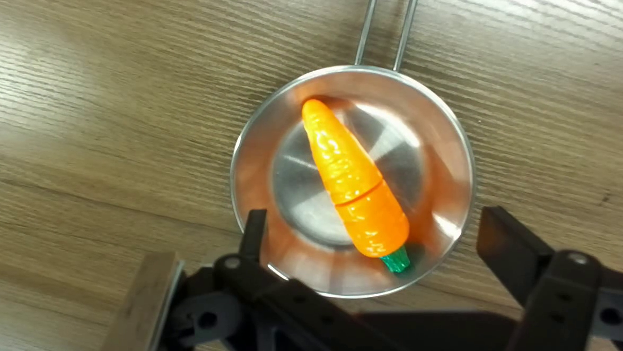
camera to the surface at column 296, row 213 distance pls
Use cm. 25.3
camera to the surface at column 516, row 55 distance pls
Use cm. 22.6
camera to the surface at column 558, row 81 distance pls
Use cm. 22.7
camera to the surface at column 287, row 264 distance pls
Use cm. 24.5
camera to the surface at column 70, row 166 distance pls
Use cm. 26.2
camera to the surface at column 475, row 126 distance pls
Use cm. 23.8
